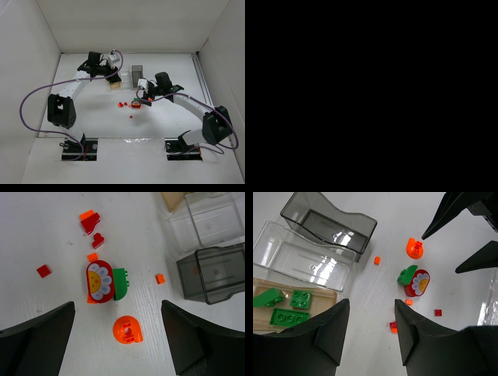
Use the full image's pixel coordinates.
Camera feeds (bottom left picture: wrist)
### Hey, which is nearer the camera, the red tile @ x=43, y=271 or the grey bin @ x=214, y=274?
The red tile.

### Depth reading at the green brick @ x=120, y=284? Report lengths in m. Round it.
Approximately 0.22 m.

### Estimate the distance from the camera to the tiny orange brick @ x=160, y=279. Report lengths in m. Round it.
Approximately 0.26 m.

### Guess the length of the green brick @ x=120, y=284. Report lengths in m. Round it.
Approximately 0.05 m.

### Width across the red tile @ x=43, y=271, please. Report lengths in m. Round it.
Approximately 0.02 m.

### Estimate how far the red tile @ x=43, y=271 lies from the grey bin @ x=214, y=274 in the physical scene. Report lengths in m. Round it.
Approximately 0.30 m.

